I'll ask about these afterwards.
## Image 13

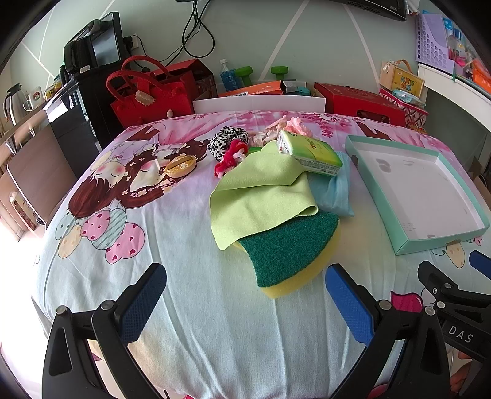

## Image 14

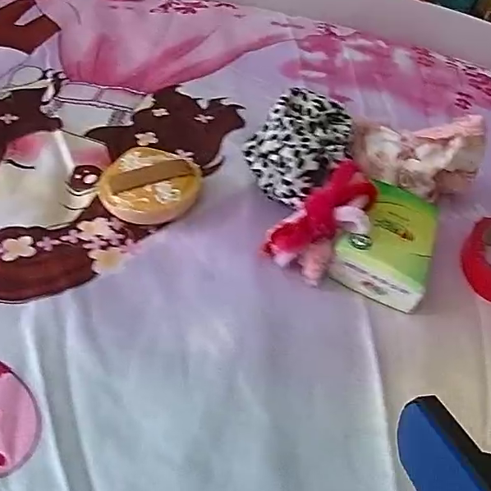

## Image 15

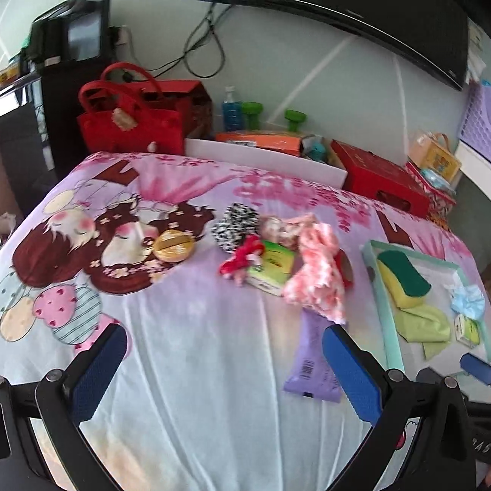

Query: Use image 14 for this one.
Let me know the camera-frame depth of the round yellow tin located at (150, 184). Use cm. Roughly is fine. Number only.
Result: 25
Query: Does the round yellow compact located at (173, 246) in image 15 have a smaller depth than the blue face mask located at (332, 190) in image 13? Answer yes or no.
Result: No.
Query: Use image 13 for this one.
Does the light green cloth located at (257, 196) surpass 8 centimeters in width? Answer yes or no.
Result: Yes.
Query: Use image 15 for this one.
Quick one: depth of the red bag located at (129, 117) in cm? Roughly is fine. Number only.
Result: 44
